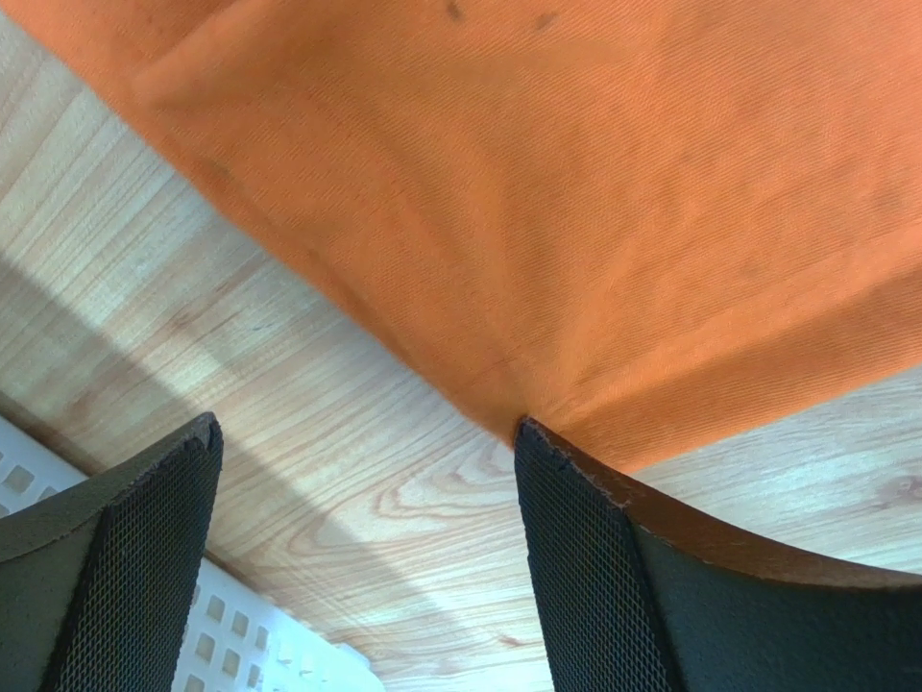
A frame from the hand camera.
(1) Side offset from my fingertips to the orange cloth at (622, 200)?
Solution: Right by 1.8 in
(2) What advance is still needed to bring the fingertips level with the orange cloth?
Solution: About 0.5 in
